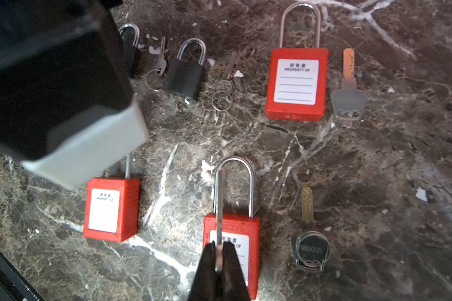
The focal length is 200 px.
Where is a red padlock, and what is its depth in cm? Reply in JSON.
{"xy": [298, 69], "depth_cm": 14.3}
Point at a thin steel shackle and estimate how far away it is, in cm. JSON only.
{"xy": [310, 5], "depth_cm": 16.6}
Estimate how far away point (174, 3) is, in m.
0.202
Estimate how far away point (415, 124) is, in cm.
13.8
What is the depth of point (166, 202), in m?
0.175
